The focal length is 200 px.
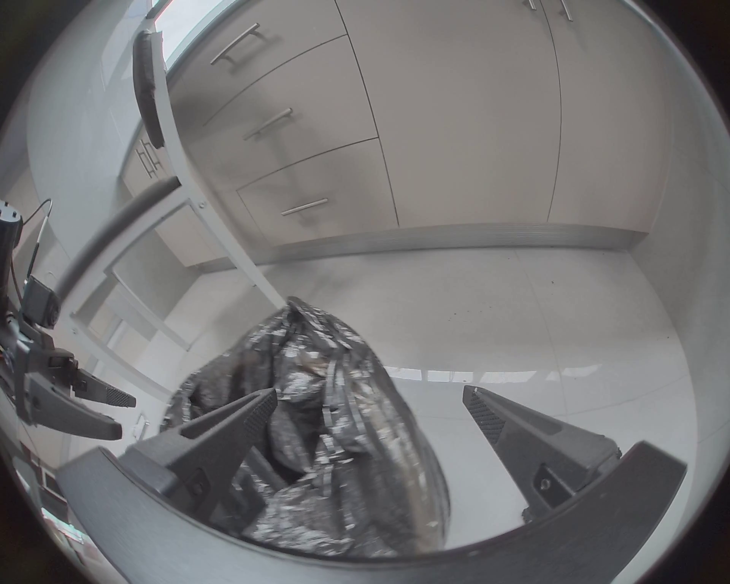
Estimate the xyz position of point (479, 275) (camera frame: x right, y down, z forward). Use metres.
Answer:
(0.290, -0.041, 0.455)

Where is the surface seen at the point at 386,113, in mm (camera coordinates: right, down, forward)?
(41, -344, 297)

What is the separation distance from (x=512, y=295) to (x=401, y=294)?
26.8 centimetres

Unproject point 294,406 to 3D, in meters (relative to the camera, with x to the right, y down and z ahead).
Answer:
(-0.049, 0.079, 0.120)

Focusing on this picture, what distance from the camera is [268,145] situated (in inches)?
15.04

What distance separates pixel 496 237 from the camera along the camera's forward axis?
48.4 centimetres

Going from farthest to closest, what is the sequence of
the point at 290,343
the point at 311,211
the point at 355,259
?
the point at 355,259, the point at 311,211, the point at 290,343

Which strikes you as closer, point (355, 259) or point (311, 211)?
point (311, 211)

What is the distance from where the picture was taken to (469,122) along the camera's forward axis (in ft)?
0.886

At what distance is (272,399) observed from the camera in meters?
0.084

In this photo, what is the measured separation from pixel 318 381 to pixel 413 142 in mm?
433

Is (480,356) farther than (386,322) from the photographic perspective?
No

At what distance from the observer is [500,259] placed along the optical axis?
18.54 inches

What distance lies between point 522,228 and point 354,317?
51.7cm

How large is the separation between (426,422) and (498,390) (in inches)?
5.27

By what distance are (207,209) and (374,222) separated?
380 millimetres

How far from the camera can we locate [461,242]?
0.531 metres

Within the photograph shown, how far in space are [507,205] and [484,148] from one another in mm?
142

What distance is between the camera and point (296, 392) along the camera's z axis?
0.121 m

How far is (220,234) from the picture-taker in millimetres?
320

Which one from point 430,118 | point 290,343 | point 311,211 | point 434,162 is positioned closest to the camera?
point 290,343

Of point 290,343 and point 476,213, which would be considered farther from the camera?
point 476,213

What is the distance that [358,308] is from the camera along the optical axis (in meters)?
0.491
